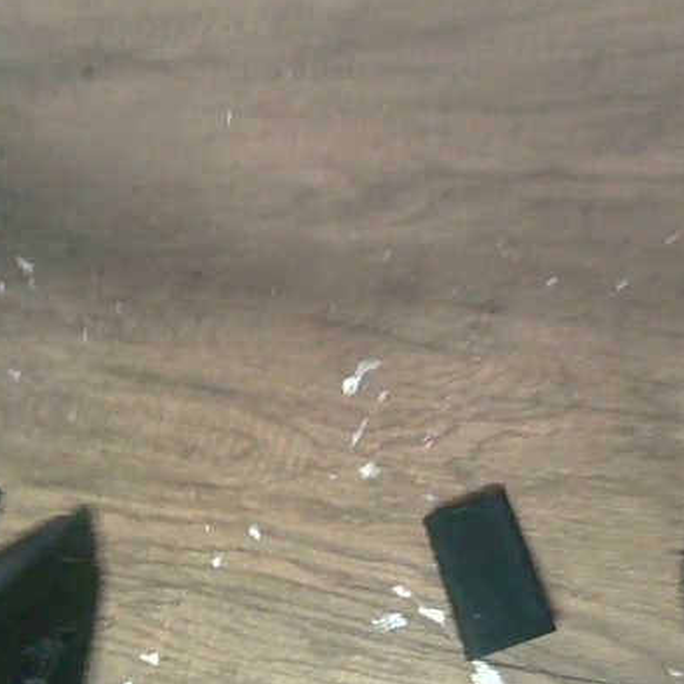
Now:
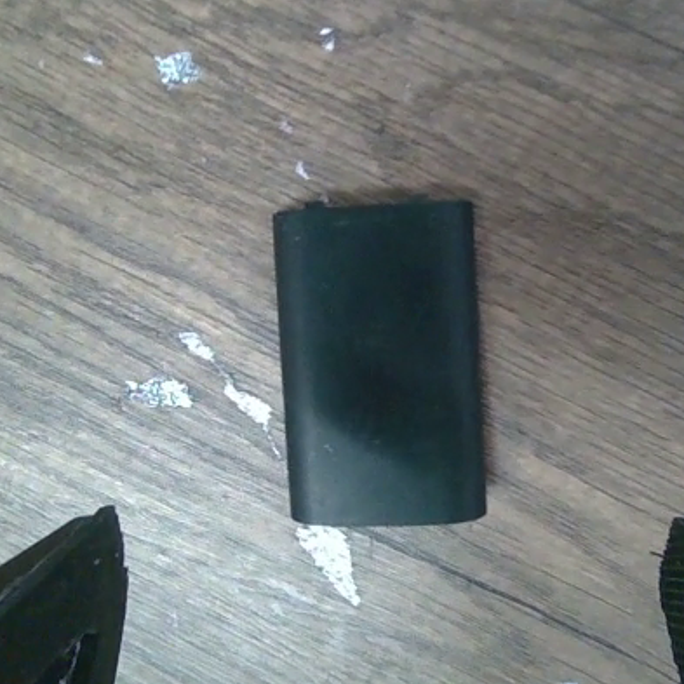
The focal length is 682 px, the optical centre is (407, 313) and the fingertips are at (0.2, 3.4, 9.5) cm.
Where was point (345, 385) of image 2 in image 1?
[473, 584]
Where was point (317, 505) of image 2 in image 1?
[476, 647]
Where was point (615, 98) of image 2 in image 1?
[547, 430]
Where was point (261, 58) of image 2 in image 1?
[403, 456]
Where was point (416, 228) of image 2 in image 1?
[483, 506]
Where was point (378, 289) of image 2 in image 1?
[475, 537]
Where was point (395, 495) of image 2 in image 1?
[510, 629]
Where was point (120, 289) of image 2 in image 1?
[362, 575]
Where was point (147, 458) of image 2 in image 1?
[389, 660]
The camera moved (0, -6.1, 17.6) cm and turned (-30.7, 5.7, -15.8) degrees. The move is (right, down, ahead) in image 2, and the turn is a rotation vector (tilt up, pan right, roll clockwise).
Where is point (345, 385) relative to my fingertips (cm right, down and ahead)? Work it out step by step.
Same point in image 1: (473, 584)
Lens distortion: small
Corrected for the turn = (473, 584) rotated by (30.7, -5.7, 15.8) degrees = (380, 207)
Disparity in y = 207 - 385 = -178 px
Pixels from centre = 207 - 313 = -106 px
Depth = (focal length × move down - pixels from centre × move ahead) / disparity = (682 × (-6.1) - (-106) × 17.6) / (-178) = (-4160.2 - (-1865.6)) / (-178) = -2294.6 / (-178) = 12.9 cm
Right of the camera = (x - centre x) × depth / focal length = (345 - 407) × 12.9 / 682 = -1.2 cm
Down from the camera = (y - centre y) × depth / focal length = (385 - 313) × 12.9 / 682 = 1.4 cm
Offset = (right, down, depth) - fingertips = (-1.2, 1.4, 12.9) - (0.2, 3.4, 9.5) = (-1.4, -2.0, 3.4) cm
Would closing now pinch that exact spot? no
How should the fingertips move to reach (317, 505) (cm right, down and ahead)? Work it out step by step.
Same point in image 1: (476, 647)
Lens distortion: small
Corrected for the turn = (476, 647) rotated by (30.7, -5.7, 15.8) degrees = (368, 258)
Disparity in y = 258 - 505 = -247 px
Pixels from centre = 258 - 313 = -55 px
Depth = (focal length × move down - pixels from centre × move ahead) / disparity = (682 × (-6.1) - (-55) × 17.6) / (-247) = (-4160.2 - (-968)) / (-247) = -3192.2 / (-247) = 12.9 cm
Right of the camera = (x - centre x) × depth / focal length = (317 - 407) × 12.9 / 682 = -1.7 cm
Down from the camera = (y - centre y) × depth / focal length = (505 - 313) × 12.9 / 682 = 3.6 cm
Offset = (right, down, depth) - fingertips = (-1.7, 3.6, 12.9) - (0.2, 3.4, 9.5) = (-1.9, 0.2, 3.4) cm
Would closing now pinch that exact spot? no
